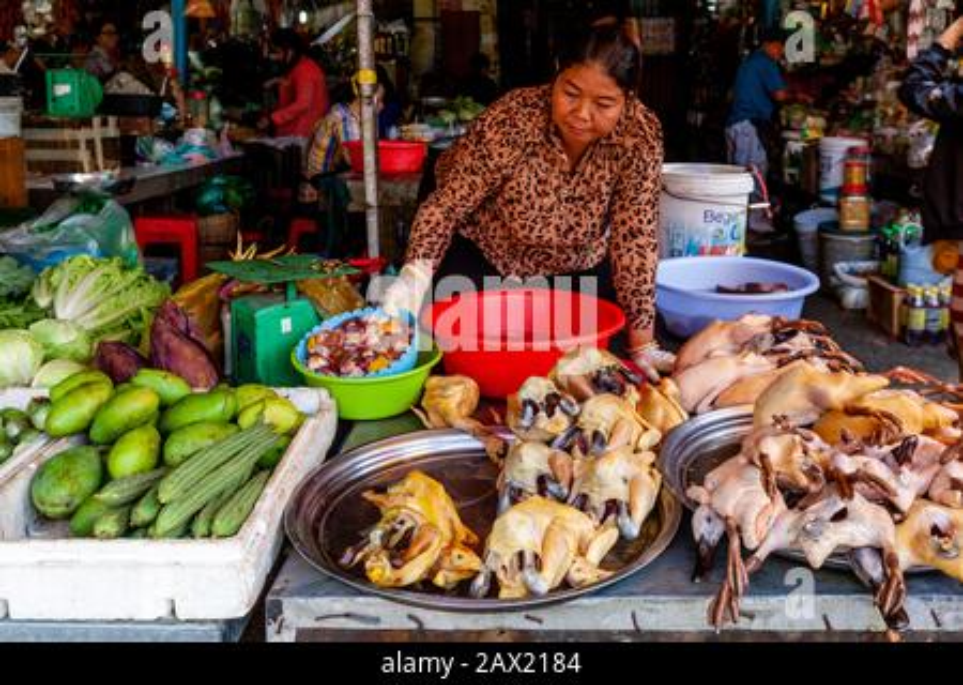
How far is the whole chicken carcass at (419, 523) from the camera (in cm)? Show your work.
Opposite edges: (340, 560), (481, 560)
True size ≈ 22.1 cm
Size in the image = 481 - 340 = 141 px
Focal length ≈ 910 px
Distance from the camera = focal length * true size / size in the image = 910 * 22.1 / 141 = 142.6 cm
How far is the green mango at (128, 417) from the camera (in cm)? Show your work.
Opposite edges: (87, 435), (159, 396)
True size ≈ 15.5 cm
Size in the image = sqrt((159 - 87)^2 + (435 - 396)^2) = 82 px
Distance from the camera = focal length * true size / size in the image = 910 * 15.5 / 82 = 172.0 cm
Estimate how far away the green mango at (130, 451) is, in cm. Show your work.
Opposite edges: (105, 461), (161, 443)
True size ≈ 10.7 cm
Size in the image = sqrt((161 - 105)^2 + (461 - 443)^2) = 59 px
Distance from the camera = focal length * true size / size in the image = 910 * 10.7 / 59 = 165.0 cm
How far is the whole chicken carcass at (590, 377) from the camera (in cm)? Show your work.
Opposite edges: (548, 375), (641, 375)
True size ≈ 18.3 cm
Size in the image = 641 - 548 = 93 px
Distance from the camera = focal length * true size / size in the image = 910 * 18.3 / 93 = 179.1 cm
